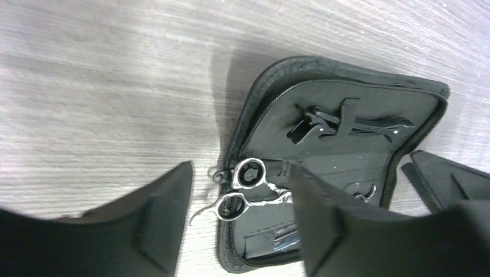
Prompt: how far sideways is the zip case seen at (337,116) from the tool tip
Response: right 7.7 cm

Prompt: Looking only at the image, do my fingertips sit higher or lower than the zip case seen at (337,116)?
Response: lower

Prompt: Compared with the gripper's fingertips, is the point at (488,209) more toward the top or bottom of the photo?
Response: bottom

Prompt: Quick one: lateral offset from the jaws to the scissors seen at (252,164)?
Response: right 0.9 cm

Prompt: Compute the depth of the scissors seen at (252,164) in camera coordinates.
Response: about 19.1 cm

